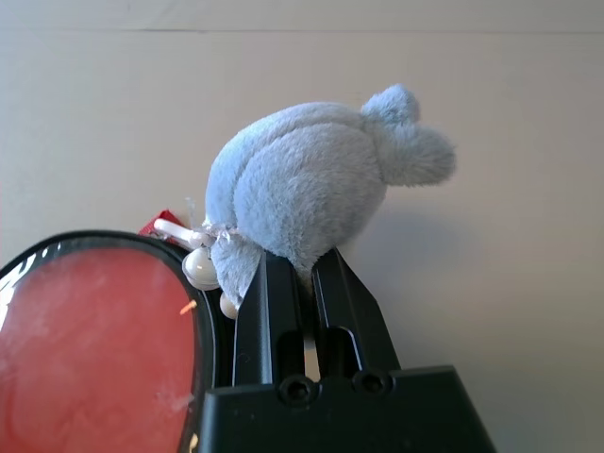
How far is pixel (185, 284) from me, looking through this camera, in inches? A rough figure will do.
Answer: roughly 8 inches
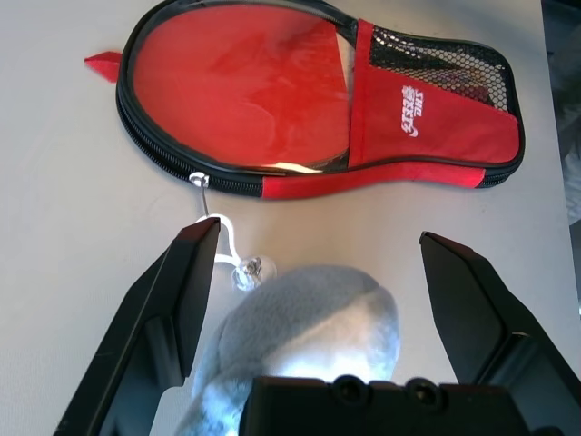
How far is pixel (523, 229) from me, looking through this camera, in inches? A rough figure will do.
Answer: roughly 10 inches
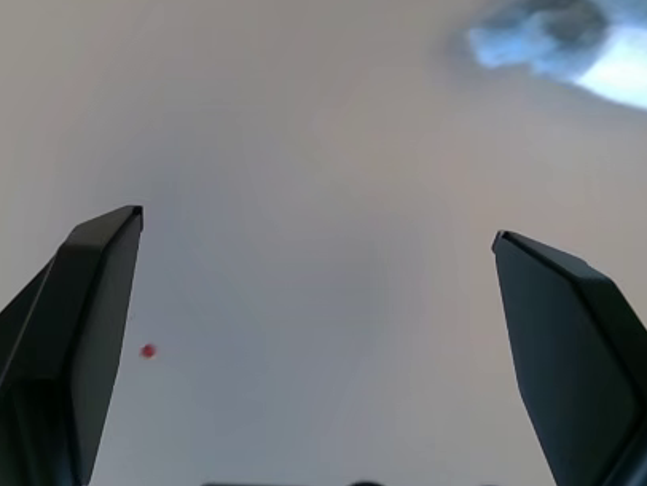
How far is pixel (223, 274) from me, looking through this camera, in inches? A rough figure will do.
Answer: roughly 8 inches
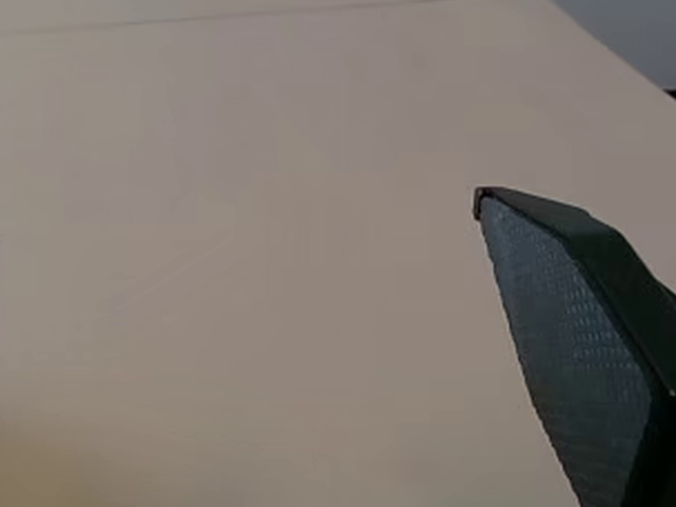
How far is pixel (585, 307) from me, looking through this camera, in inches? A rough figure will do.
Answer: roughly 4 inches
